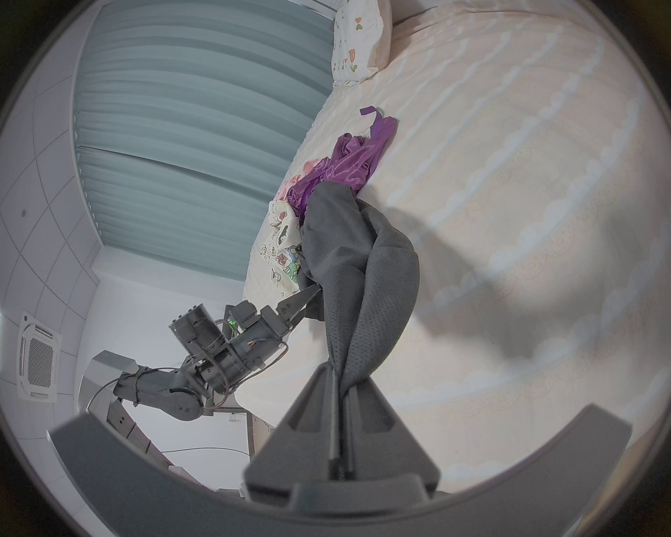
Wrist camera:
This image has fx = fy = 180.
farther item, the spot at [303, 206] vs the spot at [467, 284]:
The spot at [303, 206].
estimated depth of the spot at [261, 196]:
168cm.
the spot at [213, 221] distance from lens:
182cm.
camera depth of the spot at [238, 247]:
224cm.
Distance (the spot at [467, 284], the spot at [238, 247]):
254cm.
